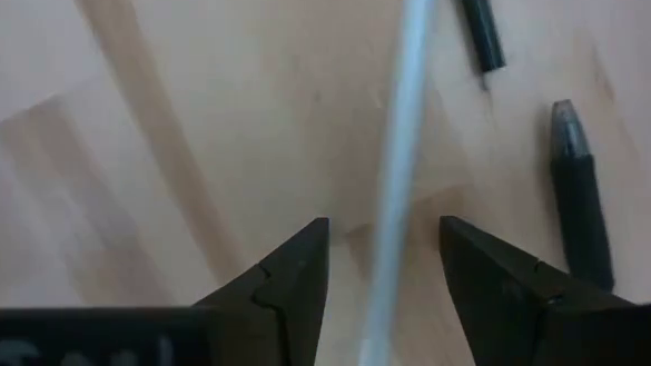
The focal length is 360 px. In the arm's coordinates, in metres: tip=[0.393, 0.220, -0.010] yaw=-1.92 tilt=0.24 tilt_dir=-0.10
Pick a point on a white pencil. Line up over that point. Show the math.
White pencil: at (398, 156)
Where the gripper would land: (386, 228)
Error right in the picture ≈ 0.003 m
Error up in the picture ≈ 0.023 m
Picture right, in the arm's axes = (cos(yaw), sin(yaw)) = (cos(-1.92), sin(-1.92)) = (-0.342, -0.940)
Picture up, in the arm's axes = (-sin(yaw), cos(yaw)) = (0.940, -0.342)
Move = error right × picture right + error up × picture up = 0.003 × (-0.342, -0.940) + 0.023 × (0.940, -0.342) = (0.021, -0.011) m
New position = tip + move = (0.393, 0.220) + (0.021, -0.011) = (0.414, 0.209) m
Length of the move = √(0.021² + (-0.011)²) = 0.024 m
Lined up before moving (within 0.02 m)? 0.024 ≥ 0.02, so no
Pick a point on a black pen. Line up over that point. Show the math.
Black pen: at (581, 206)
Where the gripper would land: (386, 228)
Error right in the picture ≈ 0.055 m
Error up in the picture ≈ 0.009 m
Picture right, in the arm's axes = (cos(yaw), sin(yaw)) = (cos(-1.92), sin(-1.92)) = (-0.342, -0.940)
Picture up, in the arm's axes = (-sin(yaw), cos(yaw)) = (0.940, -0.342)
Move = error right × picture right + error up × picture up = 0.055 × (-0.342, -0.940) + 0.009 × (0.940, -0.342) = (-0.010, -0.055) m
New position = tip + move = (0.393, 0.220) + (-0.010, -0.055) = (0.383, 0.165) m
Length of the move = √((-0.010)² + (-0.055)²) = 0.056 m
Lined up before moving (within 0.02 m)? 0.056 ≥ 0.02, so no
